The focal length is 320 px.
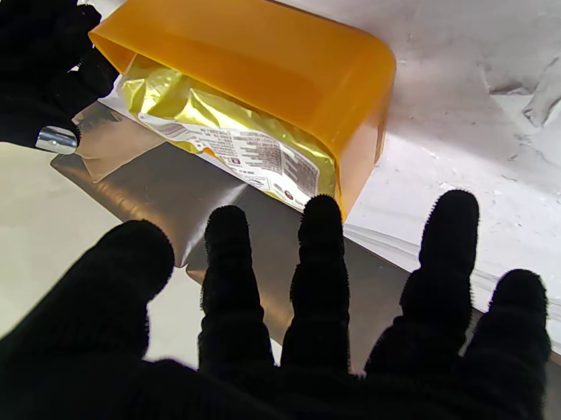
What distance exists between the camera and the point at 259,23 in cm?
15.5

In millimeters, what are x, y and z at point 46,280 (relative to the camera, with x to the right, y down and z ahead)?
(-386, 117, 560)

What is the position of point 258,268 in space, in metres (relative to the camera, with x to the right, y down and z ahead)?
(-0.033, 0.091, 0.500)

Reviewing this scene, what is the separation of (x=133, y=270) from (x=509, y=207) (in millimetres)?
210

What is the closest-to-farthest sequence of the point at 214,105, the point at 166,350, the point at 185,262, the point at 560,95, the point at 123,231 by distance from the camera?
the point at 123,231 → the point at 560,95 → the point at 214,105 → the point at 166,350 → the point at 185,262

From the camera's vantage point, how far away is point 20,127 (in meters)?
0.153

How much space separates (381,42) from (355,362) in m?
0.395

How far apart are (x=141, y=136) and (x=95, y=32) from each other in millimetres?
535

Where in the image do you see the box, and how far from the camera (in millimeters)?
[266,64], 144 millimeters

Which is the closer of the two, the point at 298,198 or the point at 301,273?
the point at 301,273

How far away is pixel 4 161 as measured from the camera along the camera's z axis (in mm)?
699

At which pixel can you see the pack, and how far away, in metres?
(243, 146), 0.168 metres

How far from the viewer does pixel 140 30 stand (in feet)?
0.547

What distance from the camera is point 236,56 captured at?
0.149m

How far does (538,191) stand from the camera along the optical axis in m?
0.161

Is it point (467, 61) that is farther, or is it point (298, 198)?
point (298, 198)

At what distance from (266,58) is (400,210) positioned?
19.7 cm

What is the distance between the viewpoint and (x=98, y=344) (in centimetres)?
6.3

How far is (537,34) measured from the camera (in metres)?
0.102
